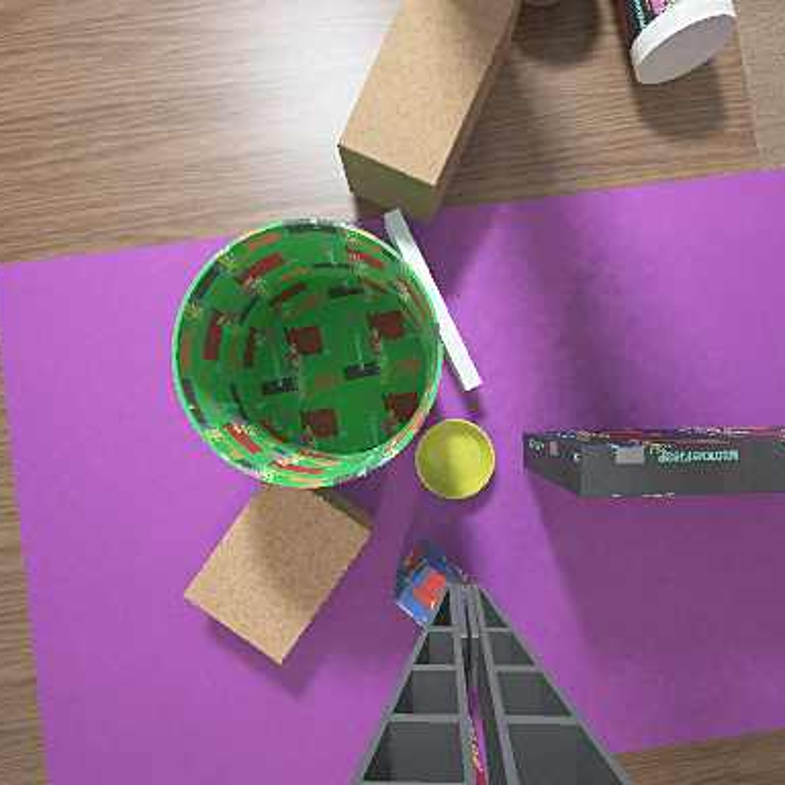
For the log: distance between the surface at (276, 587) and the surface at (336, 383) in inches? 5.3
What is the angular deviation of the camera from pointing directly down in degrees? 2
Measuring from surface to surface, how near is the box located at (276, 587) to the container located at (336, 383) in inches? 0.5
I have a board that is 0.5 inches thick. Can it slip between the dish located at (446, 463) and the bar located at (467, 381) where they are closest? yes
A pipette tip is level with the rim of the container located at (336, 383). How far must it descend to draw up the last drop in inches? 4.6
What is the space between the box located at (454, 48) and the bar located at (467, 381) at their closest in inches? 0.2
